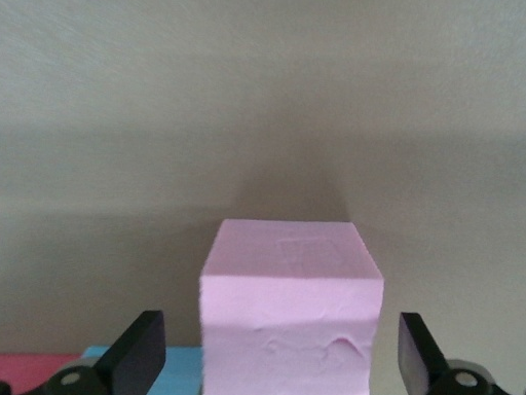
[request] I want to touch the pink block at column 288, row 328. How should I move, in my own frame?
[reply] right 0.5 centimetres, up 2.1 centimetres, back 3.9 centimetres
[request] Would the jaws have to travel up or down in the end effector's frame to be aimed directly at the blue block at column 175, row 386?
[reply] down
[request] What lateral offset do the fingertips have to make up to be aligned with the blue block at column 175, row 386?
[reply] left 4.8 centimetres
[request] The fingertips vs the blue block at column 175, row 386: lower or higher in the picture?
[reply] higher
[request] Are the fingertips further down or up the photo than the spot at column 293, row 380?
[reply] up
